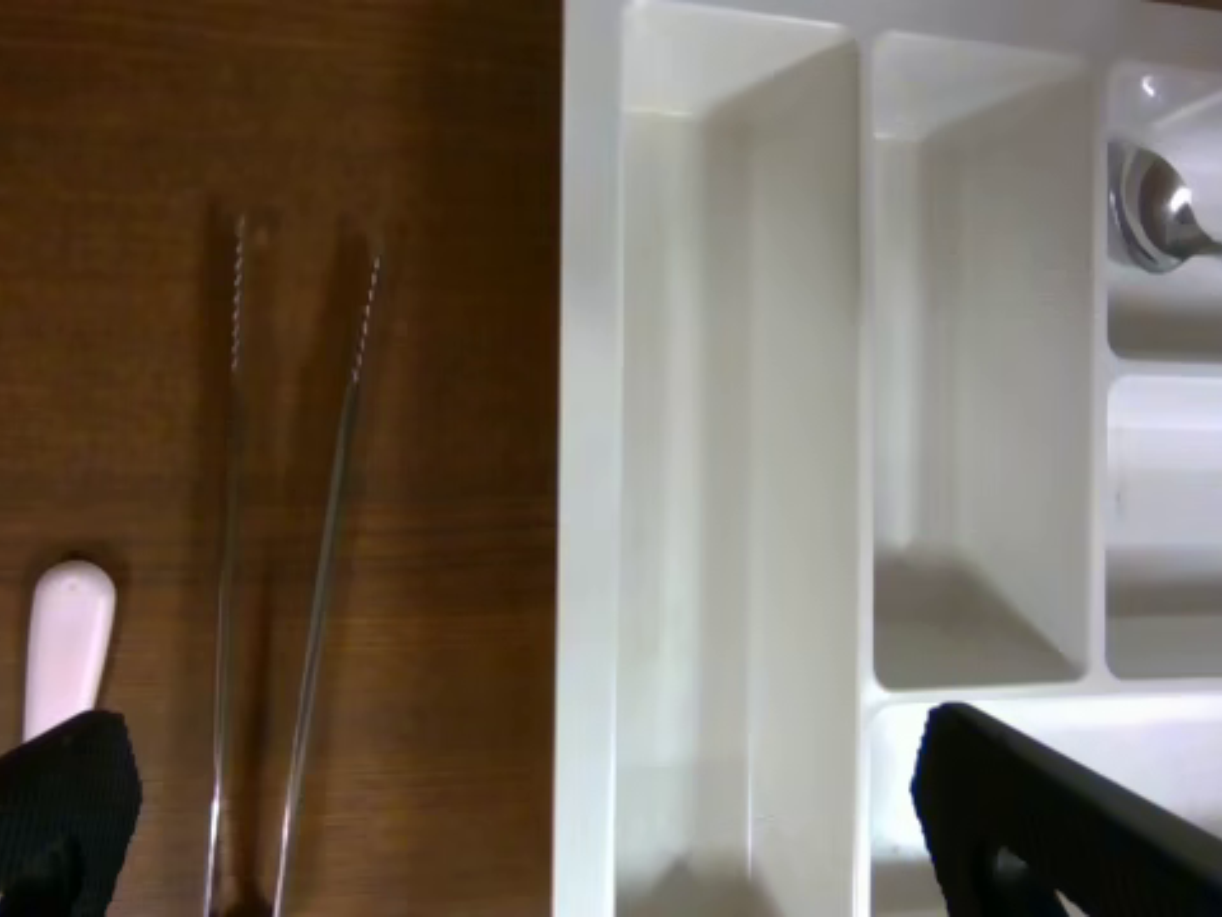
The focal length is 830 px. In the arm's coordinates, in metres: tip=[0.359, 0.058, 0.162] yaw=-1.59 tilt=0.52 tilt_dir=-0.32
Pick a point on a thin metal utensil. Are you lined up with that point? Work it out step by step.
Thin metal utensil: at (352, 393)
Where the gripper would land: (434, 588)
Offset right in the image: about -0.026 m
Offset up in the image: about 0.061 m
Image right, in the arm's axes = (cos(yaw), sin(yaw)) = (cos(-1.59), sin(-1.59)) = (-0.019, -1.000)
Image up, in the arm's axes = (-sin(yaw), cos(yaw)) = (1.000, -0.019)
Move = offset right * image right + offset up * image up = -0.026 * (-0.019, -1.000) + 0.061 * (1.000, -0.019) = (0.061, 0.025) m
Target = tip + move = (0.359, 0.058) + (0.061, 0.025) = (0.420, 0.083) m
Distance to move = sqrt(0.061^2 + 0.025^2) = 0.066 m
Lined up (within 0.02 m)? 0.066 >= 0.02, so no
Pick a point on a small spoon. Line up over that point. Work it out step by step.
Small spoon: at (1159, 238)
Where the gripper would land: (434, 588)
Offset right in the image: about 0.257 m
Offset up in the image: about 0.126 m
Image right, in the arm's axes = (cos(yaw), sin(yaw)) = (cos(-1.59), sin(-1.59)) = (-0.019, -1.000)
Image up, in the arm's axes = (-sin(yaw), cos(yaw)) = (1.000, -0.019)
Move = offset right * image right + offset up * image up = 0.257 * (-0.019, -1.000) + 0.126 * (1.000, -0.019) = (0.121, -0.259) m
Target = tip + move = (0.359, 0.058) + (0.121, -0.259) = (0.480, -0.201) m
Distance to move = sqrt(0.121^2 + (-0.259)^2) = 0.286 m
Lined up before moving (within 0.02 m)? 0.286 >= 0.02, so no
